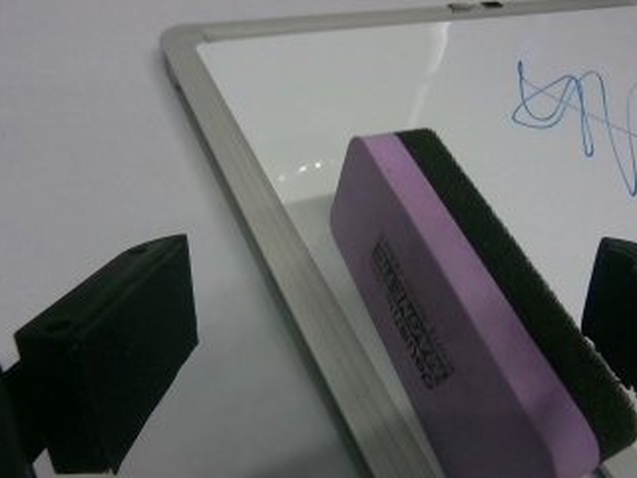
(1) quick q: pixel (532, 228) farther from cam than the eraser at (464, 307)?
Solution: yes
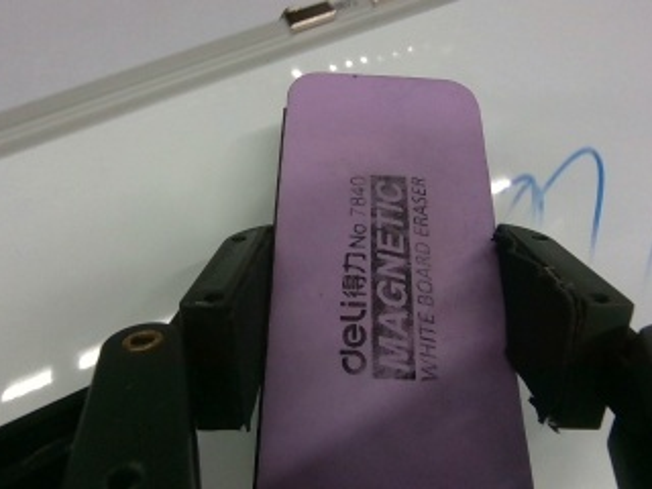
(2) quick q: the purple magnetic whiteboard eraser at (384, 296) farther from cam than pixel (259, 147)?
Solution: no
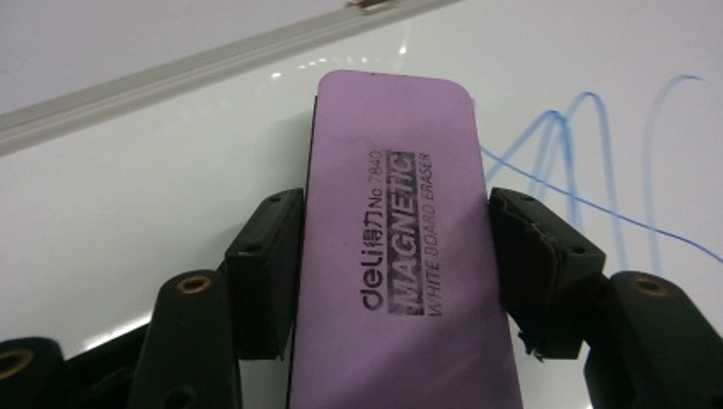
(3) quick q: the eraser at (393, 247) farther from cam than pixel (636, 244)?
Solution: no
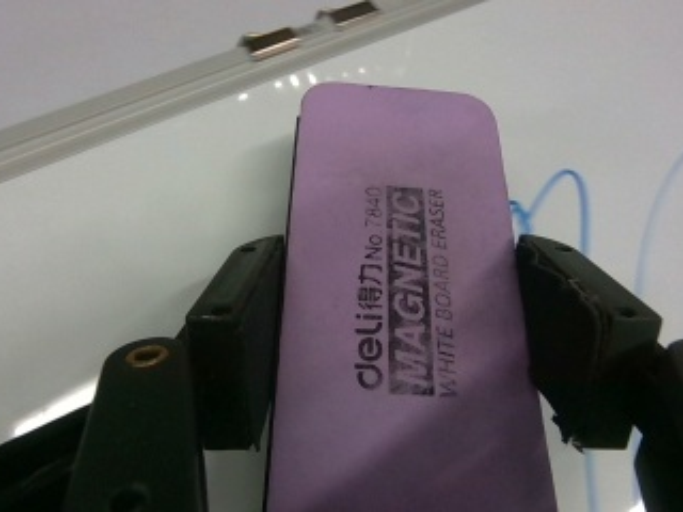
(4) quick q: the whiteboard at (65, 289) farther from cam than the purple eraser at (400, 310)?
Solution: yes
